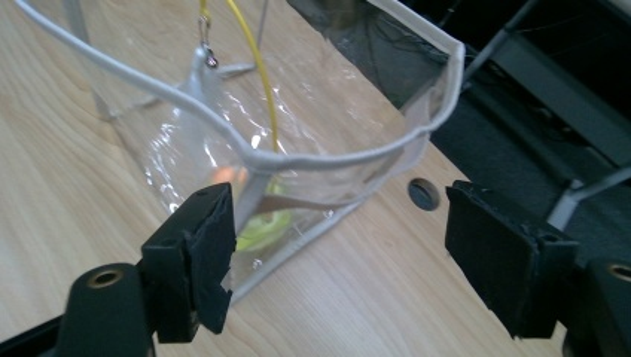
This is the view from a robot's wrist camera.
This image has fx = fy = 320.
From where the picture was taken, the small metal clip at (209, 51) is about 434 millimeters away.
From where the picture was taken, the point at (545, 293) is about 67 millimeters away.
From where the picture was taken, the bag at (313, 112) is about 442 millimeters away.
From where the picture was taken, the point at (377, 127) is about 465 millimeters away.
